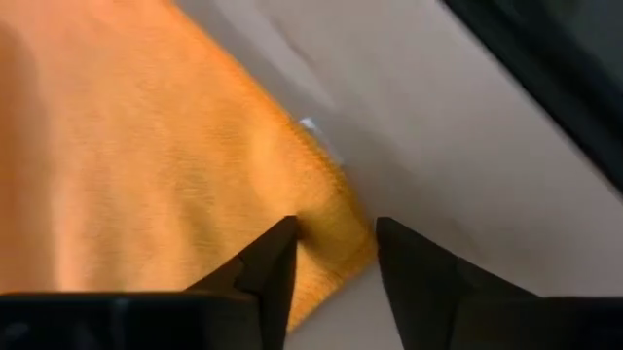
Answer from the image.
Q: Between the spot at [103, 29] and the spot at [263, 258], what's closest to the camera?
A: the spot at [263, 258]
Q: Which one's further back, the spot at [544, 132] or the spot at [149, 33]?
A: the spot at [149, 33]
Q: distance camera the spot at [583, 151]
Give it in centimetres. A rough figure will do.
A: approximately 10 cm
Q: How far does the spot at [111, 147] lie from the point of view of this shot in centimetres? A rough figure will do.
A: approximately 13 cm
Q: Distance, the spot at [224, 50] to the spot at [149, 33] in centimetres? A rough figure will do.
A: approximately 3 cm
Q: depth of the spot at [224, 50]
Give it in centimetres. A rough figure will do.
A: approximately 12 cm
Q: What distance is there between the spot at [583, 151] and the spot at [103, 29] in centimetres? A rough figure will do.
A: approximately 19 cm
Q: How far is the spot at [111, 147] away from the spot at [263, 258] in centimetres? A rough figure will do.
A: approximately 9 cm
